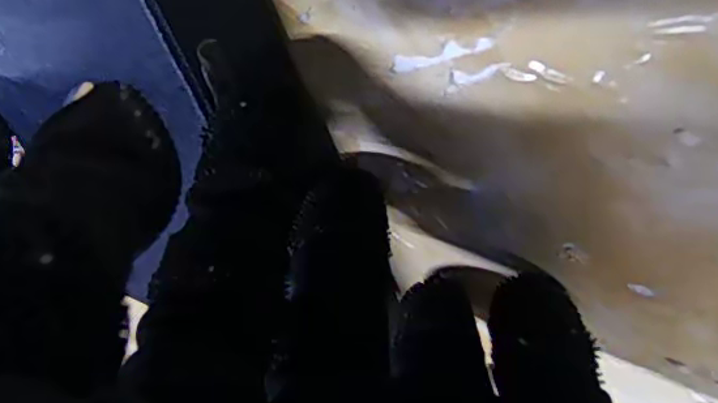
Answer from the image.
Query: What is the depth value of pixel (612, 166)? Use a full sentence.
Result: In this image, the depth of pixel (612, 166) is roughly 12.6cm.
Query: What is the depth value of the lid at (76, 18)? Use a full sentence.
Result: In this image, the depth of the lid at (76, 18) is roughly 14.1cm.
Query: What is the depth value of pixel (20, 71)? Use a full sentence.
Result: In this image, the depth of pixel (20, 71) is roughly 17.1cm.
